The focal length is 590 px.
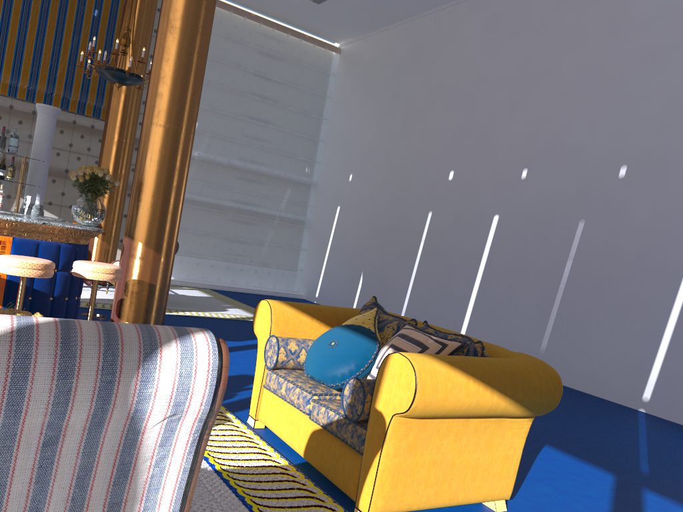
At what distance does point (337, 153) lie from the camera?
1298cm

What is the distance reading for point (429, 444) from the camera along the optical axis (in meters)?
2.79

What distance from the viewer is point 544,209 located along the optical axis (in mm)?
8189

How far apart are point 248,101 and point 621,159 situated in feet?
25.6

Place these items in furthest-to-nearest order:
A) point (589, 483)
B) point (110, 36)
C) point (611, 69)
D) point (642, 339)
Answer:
1. point (110, 36)
2. point (611, 69)
3. point (642, 339)
4. point (589, 483)

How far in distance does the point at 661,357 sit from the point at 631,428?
1.26 metres

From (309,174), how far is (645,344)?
844cm

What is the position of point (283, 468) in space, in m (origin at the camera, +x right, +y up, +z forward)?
(-0.39, -1.13, 3.24)

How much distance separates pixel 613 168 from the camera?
291 inches

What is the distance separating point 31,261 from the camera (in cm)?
435

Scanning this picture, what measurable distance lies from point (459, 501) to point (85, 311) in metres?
5.61

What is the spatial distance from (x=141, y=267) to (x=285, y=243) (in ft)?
25.3

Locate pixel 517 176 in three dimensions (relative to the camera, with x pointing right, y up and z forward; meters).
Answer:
(2.39, 1.26, 8.66)

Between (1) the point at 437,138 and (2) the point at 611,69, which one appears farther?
(1) the point at 437,138

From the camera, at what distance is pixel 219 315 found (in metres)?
8.60

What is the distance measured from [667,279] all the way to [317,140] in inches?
337

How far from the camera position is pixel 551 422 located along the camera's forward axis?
5.43 metres

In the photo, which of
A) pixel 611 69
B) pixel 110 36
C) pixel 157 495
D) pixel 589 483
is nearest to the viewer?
pixel 157 495

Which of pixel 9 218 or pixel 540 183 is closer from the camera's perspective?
pixel 9 218

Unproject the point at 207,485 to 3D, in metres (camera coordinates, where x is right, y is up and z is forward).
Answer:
(-0.71, -1.08, 2.87)

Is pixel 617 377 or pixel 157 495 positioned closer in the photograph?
pixel 157 495

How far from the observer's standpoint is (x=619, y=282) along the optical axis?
281 inches

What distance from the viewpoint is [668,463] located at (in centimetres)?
471
